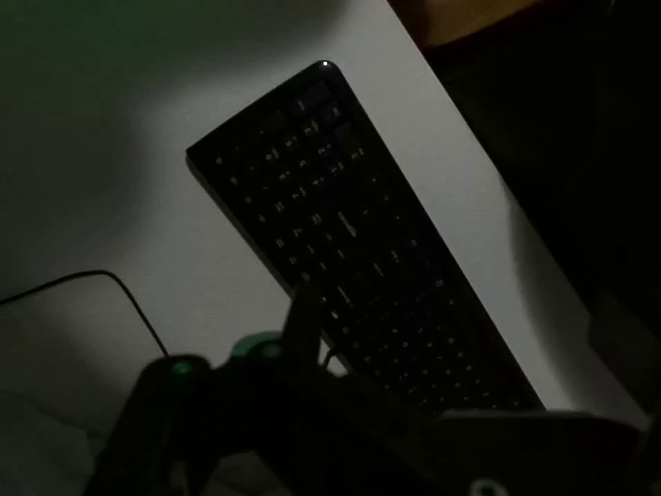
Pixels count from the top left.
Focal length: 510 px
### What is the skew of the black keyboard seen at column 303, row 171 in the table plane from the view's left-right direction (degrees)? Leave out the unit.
57

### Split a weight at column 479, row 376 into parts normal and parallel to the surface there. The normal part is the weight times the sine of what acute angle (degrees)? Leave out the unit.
86

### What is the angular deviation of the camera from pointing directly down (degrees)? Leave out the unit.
22

